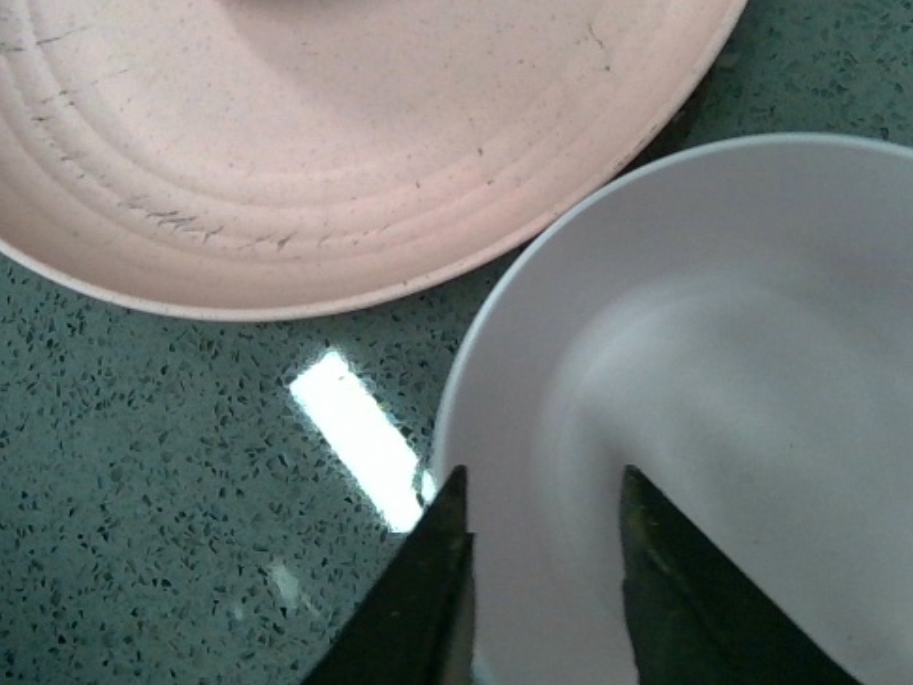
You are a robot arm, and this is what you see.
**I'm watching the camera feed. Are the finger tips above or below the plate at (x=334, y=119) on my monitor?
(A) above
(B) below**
(B) below

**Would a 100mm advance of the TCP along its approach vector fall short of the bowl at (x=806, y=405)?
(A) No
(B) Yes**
(A) No

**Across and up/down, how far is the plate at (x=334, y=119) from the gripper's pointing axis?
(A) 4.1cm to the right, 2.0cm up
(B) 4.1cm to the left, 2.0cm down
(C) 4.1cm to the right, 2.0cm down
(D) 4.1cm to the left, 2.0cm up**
(D) 4.1cm to the left, 2.0cm up

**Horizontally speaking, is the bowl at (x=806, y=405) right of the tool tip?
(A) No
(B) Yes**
(B) Yes

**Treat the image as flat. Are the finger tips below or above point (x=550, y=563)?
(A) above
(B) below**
(A) above

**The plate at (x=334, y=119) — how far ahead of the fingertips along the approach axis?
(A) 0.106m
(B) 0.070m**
(A) 0.106m

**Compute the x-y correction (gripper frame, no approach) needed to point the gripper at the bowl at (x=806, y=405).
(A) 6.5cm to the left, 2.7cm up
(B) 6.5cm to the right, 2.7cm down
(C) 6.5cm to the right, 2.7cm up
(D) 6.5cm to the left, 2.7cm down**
(B) 6.5cm to the right, 2.7cm down

